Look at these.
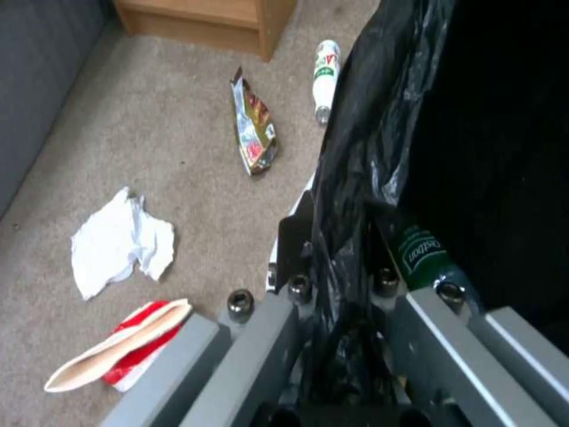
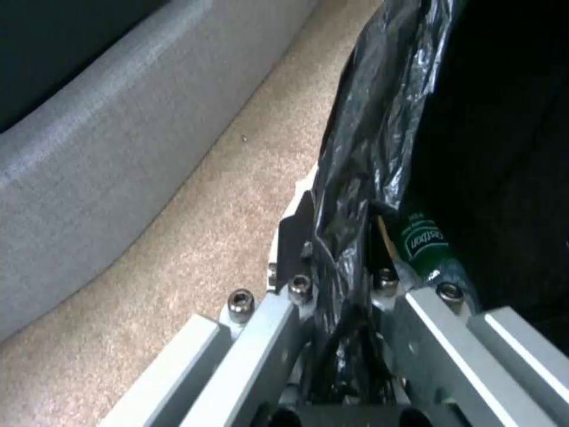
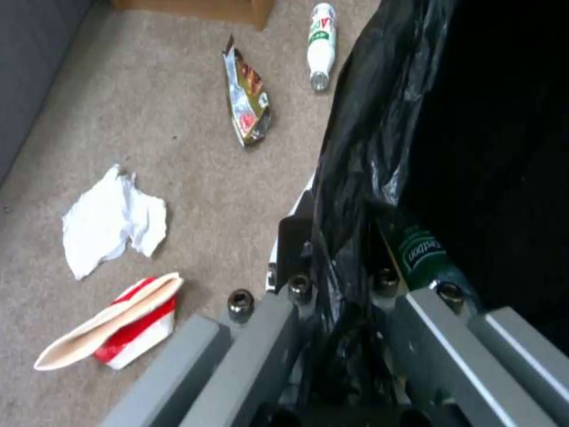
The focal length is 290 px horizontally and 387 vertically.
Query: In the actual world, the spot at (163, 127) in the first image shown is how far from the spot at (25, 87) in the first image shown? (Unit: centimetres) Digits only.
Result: 25.7
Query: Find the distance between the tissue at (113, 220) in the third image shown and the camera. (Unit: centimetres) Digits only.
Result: 43.5
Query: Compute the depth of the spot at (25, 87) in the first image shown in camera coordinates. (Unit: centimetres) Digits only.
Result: 54.3
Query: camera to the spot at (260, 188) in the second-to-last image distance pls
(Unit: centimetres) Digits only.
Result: 45.1
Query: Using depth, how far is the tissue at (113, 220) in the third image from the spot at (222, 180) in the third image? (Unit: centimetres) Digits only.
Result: 16.9
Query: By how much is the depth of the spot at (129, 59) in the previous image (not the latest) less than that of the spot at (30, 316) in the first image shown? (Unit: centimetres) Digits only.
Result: 10.7
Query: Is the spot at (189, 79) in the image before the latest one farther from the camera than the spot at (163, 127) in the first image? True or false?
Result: false
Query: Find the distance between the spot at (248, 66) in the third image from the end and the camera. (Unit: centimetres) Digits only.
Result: 63.3
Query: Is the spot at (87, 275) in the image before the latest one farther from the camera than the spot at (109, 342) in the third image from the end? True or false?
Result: true
